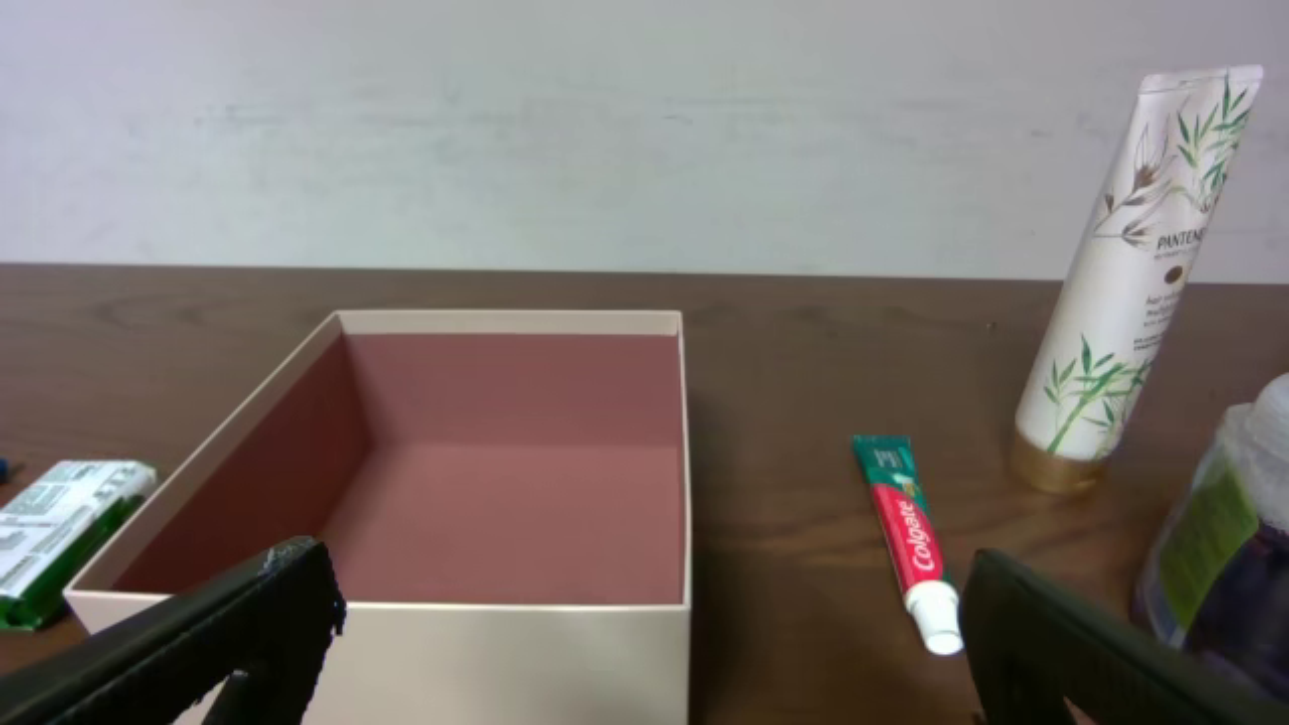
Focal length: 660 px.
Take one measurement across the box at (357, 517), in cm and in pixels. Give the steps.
Physical span ≈ 23.4 cm
Edges: (135, 517), (687, 517)
Apparent span = 687 − 135 = 552 px
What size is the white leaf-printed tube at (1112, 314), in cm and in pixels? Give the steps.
Physical span ≈ 20.8 cm
Edges: (1046, 488), (1206, 71)
Apparent span = √((1206 − 1046)² + (488 − 71)²) = 447 px
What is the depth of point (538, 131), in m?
0.55
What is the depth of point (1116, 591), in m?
0.30
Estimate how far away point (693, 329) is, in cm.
52.3
